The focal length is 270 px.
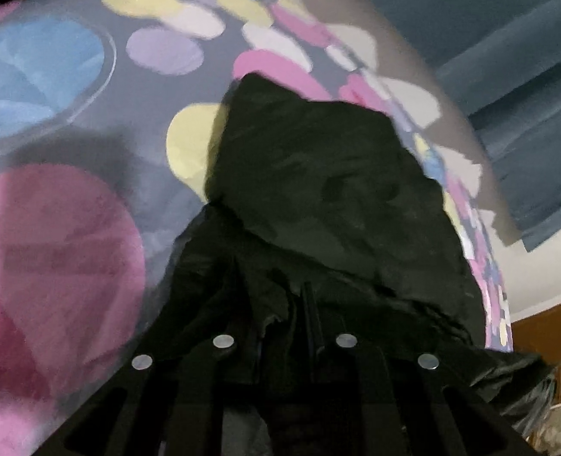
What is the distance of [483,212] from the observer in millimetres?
915

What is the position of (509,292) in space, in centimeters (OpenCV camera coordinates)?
(158.7, 45.7, 130.0)

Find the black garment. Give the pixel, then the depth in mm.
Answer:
(329, 186), 196 mm

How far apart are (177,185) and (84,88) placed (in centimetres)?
10.1

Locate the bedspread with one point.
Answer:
(49, 226)

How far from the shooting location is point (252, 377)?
0.214 feet

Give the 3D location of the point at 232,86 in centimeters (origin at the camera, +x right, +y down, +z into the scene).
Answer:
(-4.4, -12.7, 21.3)

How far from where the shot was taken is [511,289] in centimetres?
127.2

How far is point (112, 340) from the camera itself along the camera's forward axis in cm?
9.1

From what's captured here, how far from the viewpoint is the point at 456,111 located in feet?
2.123

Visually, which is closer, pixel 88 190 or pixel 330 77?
pixel 88 190

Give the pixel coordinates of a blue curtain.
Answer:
(522,74)

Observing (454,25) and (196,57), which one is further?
(454,25)

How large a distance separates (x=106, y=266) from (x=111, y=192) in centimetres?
4.0

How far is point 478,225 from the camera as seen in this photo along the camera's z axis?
0.709 m

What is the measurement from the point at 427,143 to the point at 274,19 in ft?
1.520

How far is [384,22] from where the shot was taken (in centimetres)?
51.2

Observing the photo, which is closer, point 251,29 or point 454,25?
point 251,29

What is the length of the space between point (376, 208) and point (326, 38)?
0.445 meters

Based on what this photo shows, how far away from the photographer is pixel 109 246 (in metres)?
0.107
